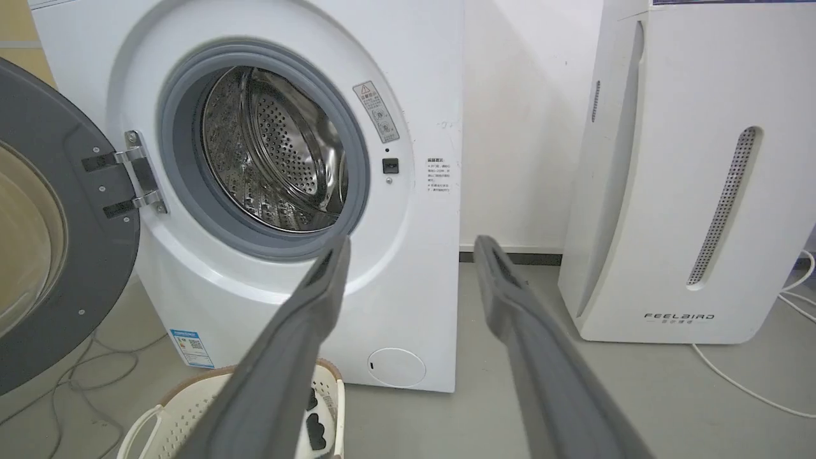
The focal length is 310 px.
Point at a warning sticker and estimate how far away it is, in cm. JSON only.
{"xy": [377, 111], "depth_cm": 40.6}
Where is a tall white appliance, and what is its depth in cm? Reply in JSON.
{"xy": [676, 190], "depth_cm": 51.5}
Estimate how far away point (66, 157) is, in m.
0.403
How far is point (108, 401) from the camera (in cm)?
65.5
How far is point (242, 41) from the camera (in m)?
0.396
